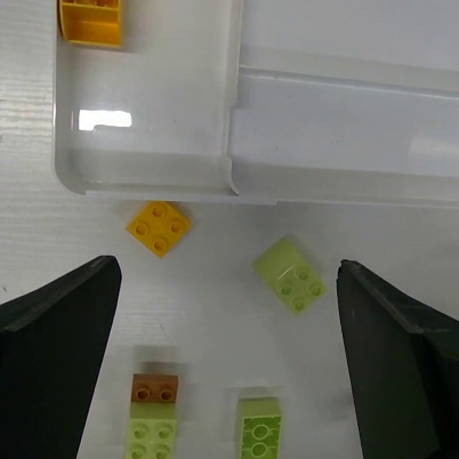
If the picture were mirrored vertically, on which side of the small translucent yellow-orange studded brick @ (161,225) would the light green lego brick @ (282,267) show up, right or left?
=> Right
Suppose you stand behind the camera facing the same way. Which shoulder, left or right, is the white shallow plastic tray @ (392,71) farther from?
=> Left
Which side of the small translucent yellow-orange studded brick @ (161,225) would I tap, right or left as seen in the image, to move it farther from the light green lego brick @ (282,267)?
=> Right
